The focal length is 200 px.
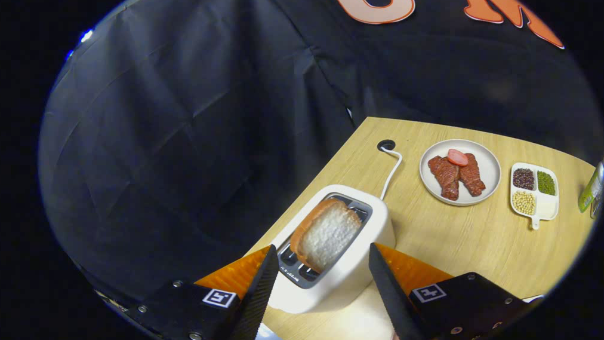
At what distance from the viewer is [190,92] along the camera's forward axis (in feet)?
2.027

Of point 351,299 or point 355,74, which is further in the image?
point 355,74

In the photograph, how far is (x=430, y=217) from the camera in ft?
1.086

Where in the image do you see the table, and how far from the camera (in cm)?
(471, 244), 23.6 cm

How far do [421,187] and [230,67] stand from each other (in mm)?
840

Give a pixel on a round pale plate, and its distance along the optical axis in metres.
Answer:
(487, 181), 0.288 metres

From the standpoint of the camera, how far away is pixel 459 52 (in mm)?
327

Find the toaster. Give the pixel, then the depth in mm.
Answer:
(346,256), 204 mm

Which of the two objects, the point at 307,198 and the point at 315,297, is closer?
the point at 315,297

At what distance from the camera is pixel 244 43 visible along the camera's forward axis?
66.7cm

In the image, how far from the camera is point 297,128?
0.951 metres

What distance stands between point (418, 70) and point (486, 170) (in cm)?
47.0

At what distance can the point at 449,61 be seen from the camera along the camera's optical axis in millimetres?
388

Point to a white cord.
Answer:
(391, 174)

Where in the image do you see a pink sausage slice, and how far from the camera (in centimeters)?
(458, 157), 35.0 centimeters

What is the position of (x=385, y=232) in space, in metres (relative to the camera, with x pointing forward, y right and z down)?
(0.226, 0.106, 0.093)

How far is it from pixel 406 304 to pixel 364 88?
0.970 m

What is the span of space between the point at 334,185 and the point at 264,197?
27.31 inches

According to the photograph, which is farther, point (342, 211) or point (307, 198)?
point (307, 198)

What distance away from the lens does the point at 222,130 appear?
2.432 feet

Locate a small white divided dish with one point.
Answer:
[544,208]

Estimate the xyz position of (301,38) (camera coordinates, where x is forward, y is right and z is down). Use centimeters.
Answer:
(74.0, -2.3, -72.2)

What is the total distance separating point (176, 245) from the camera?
69.7cm
